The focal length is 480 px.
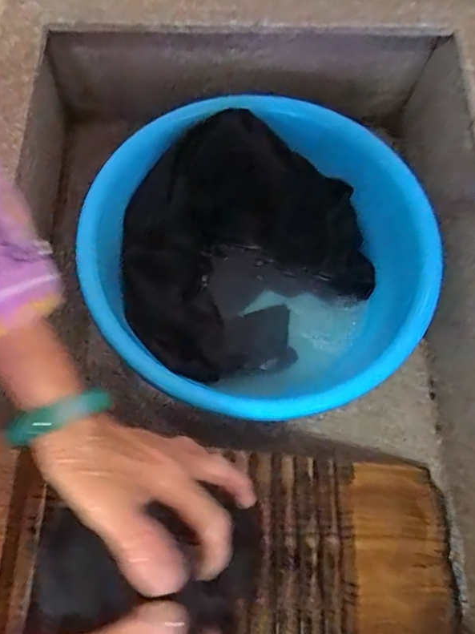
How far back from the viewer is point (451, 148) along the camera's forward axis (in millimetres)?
601

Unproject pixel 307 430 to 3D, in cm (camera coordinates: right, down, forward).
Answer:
(7.4, 12.5, 54.3)

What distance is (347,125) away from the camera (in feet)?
1.762

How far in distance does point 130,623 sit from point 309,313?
397 millimetres

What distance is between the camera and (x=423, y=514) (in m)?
0.500

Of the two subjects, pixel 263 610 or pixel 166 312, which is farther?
pixel 166 312

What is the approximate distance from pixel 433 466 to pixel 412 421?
0.051m

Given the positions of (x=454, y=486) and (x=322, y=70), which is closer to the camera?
(x=454, y=486)

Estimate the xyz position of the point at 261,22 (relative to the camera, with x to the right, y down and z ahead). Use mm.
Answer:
(22, -305, 512)

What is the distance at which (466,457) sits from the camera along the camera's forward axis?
496 mm

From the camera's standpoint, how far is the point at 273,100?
1.785 feet

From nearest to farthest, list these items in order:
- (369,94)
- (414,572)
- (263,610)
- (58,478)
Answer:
(58,478) < (263,610) < (414,572) < (369,94)

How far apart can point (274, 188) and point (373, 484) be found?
1.082 ft

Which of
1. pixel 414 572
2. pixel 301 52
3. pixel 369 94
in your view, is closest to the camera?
pixel 414 572

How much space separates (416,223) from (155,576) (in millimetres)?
446

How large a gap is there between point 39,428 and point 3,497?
0.115 m

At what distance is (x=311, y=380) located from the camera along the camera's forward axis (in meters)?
0.528

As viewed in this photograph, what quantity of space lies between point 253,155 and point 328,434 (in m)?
0.319

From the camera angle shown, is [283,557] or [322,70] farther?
[322,70]

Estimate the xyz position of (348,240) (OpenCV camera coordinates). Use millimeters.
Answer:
(123, -86, 569)

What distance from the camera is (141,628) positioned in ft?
0.733

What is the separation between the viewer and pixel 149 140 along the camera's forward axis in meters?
0.501

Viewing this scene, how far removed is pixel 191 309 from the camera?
0.538 m
